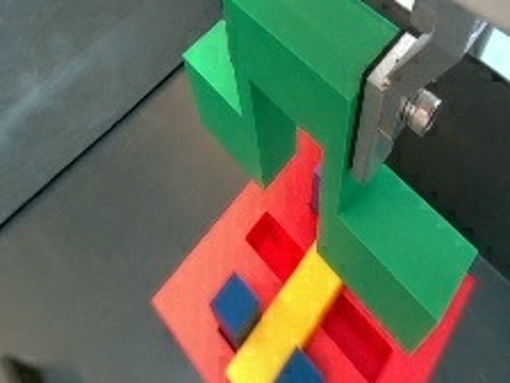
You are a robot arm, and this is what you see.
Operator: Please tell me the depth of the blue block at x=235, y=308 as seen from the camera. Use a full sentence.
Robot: The blue block at x=235, y=308 has a depth from the camera of 29.0 centimetres.
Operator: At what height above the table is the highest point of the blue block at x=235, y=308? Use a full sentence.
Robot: Measured up from the table, the highest point of the blue block at x=235, y=308 is at 10.9 centimetres.
